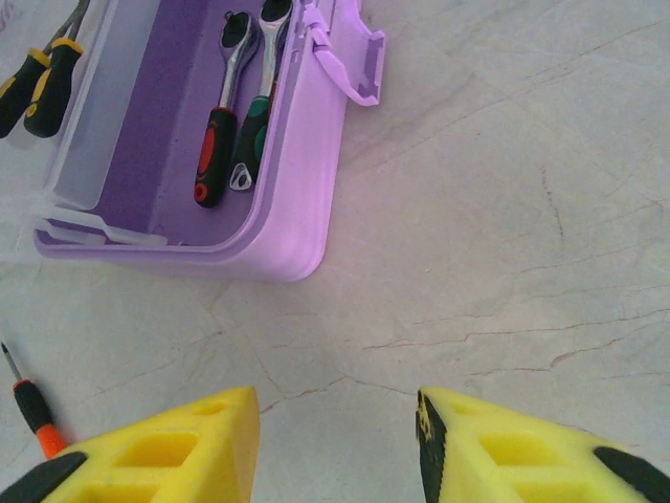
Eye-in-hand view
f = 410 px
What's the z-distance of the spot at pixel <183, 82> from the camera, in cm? Approximately 31.0 cm.
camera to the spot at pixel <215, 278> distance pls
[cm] Approximately 24.8 cm.
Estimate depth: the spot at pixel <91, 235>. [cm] Approximately 20.3 cm.
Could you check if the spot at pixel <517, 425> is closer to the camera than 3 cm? No.
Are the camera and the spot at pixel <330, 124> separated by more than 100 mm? Yes.
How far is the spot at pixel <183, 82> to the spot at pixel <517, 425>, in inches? Approximately 12.7 in.
